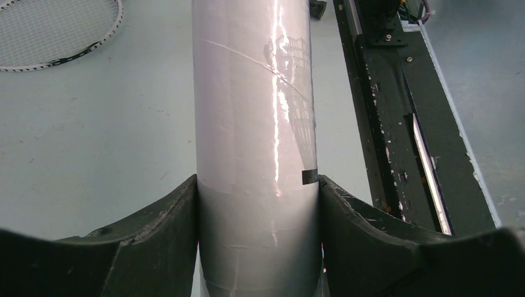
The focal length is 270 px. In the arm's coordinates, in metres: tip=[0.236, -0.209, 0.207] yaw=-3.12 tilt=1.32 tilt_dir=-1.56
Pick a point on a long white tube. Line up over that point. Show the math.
Long white tube: pixel (254, 100)
Spot straight below the gripper: (261, 181)
Error right in the picture ≈ -0.003 m
Error up in the picture ≈ 0.016 m
Picture right, in the arm's axes = (cos(yaw), sin(yaw)) = (cos(-3.12), sin(-3.12)) = (-1.000, -0.022)
Picture up, in the arm's axes = (-sin(yaw), cos(yaw)) = (0.022, -1.000)
Move = error right × picture right + error up × picture up = -0.003 × (-1.000, -0.022) + 0.016 × (0.022, -1.000) = (0.003, -0.016) m
Goal = tip + move = (0.236, -0.209) + (0.003, -0.016) = (0.239, -0.225) m
Distance to move = √(0.003² + (-0.016)²) = 0.016 m
Lined up before the move (within 0.02 m)? 0.016 < 0.02, so yes
